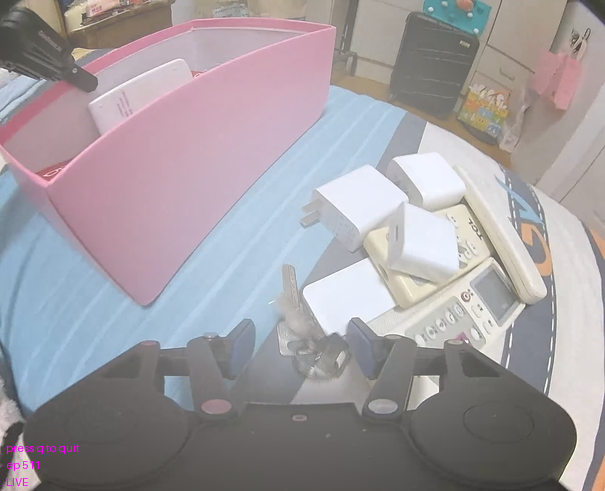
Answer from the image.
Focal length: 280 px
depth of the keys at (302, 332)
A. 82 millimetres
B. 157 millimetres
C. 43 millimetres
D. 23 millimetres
B

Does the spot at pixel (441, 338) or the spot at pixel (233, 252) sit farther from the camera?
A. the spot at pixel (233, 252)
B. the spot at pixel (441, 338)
A

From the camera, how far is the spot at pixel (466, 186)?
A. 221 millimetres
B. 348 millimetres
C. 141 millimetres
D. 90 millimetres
A

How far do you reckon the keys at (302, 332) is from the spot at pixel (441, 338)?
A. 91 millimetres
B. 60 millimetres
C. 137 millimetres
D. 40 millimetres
A

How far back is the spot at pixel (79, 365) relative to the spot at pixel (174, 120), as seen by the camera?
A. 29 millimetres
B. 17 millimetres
A

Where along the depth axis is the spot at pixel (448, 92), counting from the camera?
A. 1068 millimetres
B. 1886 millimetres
A

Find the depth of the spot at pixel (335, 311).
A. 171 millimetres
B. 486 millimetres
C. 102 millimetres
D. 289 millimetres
A

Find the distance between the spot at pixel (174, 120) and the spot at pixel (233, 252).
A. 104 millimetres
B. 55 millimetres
A

